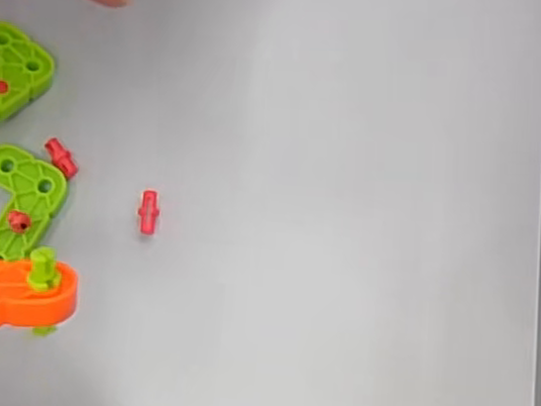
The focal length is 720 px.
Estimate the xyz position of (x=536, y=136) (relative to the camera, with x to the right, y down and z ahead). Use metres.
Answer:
(0.082, -0.020, 0.232)

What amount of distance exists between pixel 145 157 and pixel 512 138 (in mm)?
113

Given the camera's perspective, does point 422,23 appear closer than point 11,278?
No

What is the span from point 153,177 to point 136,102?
2.5 centimetres

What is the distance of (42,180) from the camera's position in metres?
0.206

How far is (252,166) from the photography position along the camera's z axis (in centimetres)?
21.9

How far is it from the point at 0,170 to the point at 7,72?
2.9cm

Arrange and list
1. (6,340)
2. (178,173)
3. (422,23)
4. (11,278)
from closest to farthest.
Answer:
(11,278) → (6,340) → (178,173) → (422,23)

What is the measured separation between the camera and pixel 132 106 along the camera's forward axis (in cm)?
22.1

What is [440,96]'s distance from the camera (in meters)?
0.232

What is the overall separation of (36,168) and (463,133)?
0.130m

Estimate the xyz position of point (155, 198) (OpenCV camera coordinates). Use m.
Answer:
(-0.033, -0.001, 0.209)

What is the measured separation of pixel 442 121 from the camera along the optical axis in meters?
0.230

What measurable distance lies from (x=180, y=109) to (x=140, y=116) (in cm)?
1.2

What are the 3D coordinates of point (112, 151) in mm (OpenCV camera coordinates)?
(-47, -15, 215)

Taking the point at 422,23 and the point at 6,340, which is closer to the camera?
the point at 6,340

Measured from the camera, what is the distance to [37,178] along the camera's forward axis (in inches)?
8.10

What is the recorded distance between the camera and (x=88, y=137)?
21.6 centimetres

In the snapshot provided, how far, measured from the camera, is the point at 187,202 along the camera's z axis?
0.698 ft

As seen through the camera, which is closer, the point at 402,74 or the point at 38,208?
the point at 38,208

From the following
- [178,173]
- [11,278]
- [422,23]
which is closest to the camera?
[11,278]

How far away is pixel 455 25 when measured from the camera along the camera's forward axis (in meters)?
0.239
